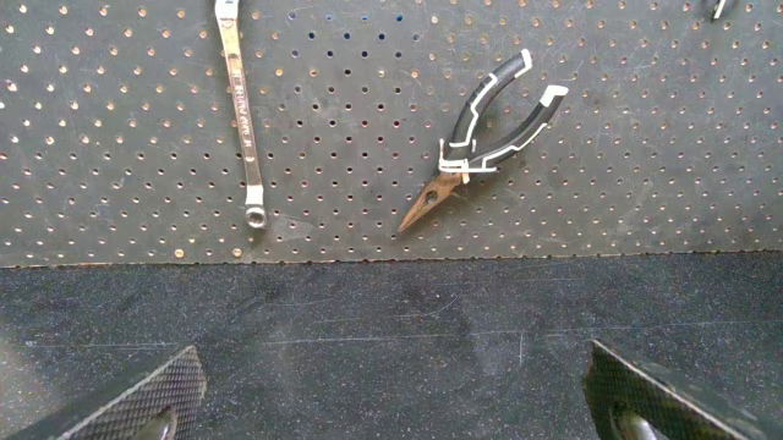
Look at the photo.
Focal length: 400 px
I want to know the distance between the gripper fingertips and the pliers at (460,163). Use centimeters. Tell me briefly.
23.3 cm.
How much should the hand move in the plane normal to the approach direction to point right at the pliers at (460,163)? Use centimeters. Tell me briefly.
It's 4.5 cm to the right and 2.2 cm down.
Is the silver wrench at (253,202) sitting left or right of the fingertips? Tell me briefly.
My answer: left.
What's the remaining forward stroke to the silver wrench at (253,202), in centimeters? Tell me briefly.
I'd say 22.0 cm.
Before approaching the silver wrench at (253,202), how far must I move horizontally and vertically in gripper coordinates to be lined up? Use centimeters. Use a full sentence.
It's 12.1 cm to the left and 5.7 cm down in the gripper's frame.
